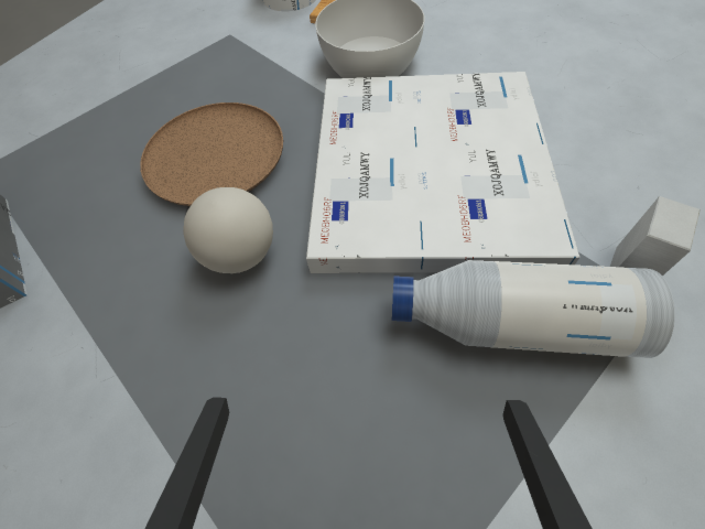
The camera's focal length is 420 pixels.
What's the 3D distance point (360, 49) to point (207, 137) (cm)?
21
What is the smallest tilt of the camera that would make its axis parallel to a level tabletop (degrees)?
58
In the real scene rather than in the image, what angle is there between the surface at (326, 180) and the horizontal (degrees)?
0
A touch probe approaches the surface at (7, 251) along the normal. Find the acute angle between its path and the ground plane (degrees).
0
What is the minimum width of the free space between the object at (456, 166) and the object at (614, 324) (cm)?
1
